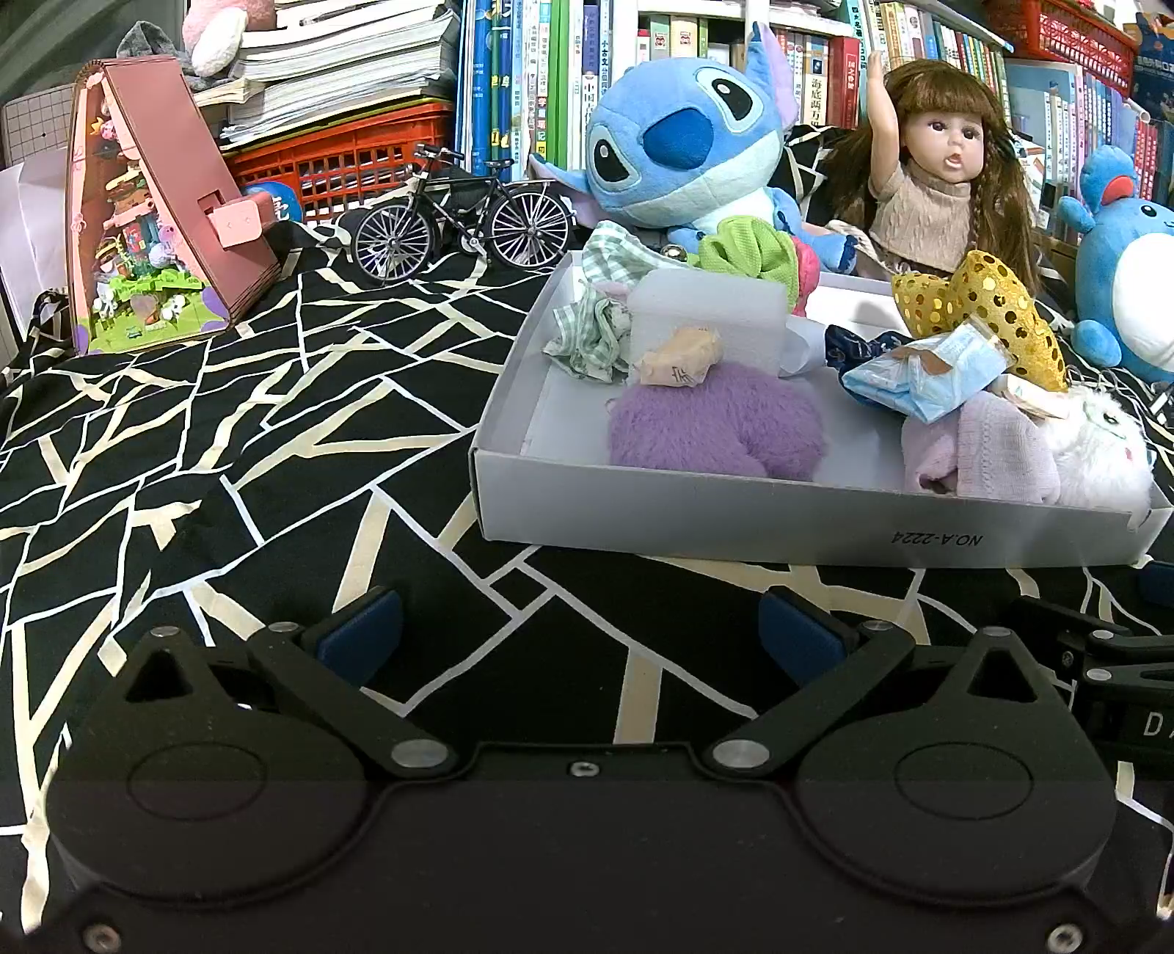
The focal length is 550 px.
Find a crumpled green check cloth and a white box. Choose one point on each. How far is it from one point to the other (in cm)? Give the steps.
Crumpled green check cloth: pixel (591, 335), depth ≈ 24.4 cm
White box: pixel (771, 514), depth ≈ 15.6 cm
Gap across the image ≈ 9.0 cm
Depth gap = 24.4 - 15.6 = 8.8 cm
Distance = √(gap across the image² + depth gap²) = √(9.0² + 8.8²) = 12.6 cm
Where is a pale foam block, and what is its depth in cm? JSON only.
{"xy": [709, 312], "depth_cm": 20.1}
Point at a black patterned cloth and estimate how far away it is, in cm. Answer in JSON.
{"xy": [221, 441], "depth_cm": 22.1}
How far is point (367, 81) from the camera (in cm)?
33.7
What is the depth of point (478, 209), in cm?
40.5
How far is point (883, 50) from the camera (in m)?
0.38
